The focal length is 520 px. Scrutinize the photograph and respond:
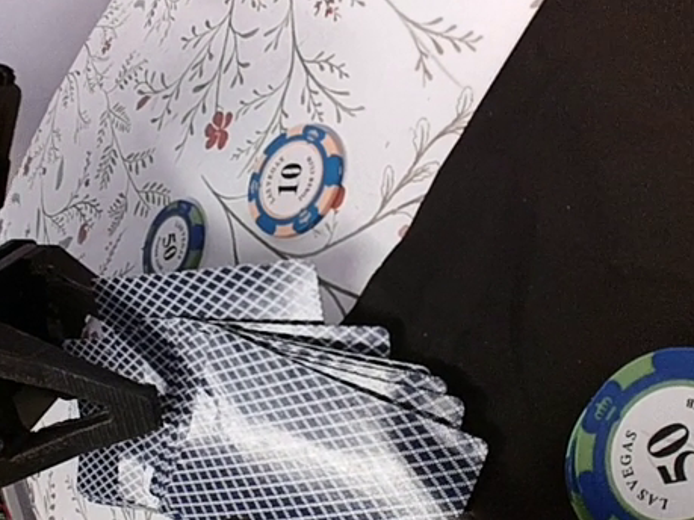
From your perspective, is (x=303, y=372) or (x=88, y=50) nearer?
(x=303, y=372)

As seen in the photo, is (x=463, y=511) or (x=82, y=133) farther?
(x=82, y=133)

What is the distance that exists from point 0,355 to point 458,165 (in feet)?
0.478

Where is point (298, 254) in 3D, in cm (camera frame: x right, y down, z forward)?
(-1.6, -0.2, 16.5)

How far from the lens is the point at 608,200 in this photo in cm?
11.1

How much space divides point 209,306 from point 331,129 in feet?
0.232

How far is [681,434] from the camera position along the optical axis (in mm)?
77

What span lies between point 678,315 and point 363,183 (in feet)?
0.319

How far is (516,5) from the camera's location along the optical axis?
0.139 meters

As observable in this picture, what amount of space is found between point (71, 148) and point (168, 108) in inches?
4.53

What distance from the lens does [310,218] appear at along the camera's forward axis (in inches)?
6.38

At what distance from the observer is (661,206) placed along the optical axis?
103mm

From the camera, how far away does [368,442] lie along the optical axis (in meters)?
0.126

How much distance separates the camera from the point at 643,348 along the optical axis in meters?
0.100

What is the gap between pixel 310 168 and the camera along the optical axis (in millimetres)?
168

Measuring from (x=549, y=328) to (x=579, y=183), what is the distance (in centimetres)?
3.6

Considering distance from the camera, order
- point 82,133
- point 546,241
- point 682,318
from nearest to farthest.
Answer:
point 682,318
point 546,241
point 82,133

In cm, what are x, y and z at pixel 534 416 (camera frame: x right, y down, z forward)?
(4.4, 3.6, 11.1)

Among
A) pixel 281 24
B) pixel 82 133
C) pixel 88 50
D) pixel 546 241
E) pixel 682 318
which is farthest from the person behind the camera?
pixel 88 50

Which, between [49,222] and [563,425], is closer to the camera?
[563,425]

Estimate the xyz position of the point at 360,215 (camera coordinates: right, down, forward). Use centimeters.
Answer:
(0.4, -1.3, 15.5)

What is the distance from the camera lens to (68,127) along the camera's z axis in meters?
0.316

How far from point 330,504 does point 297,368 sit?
0.126 feet
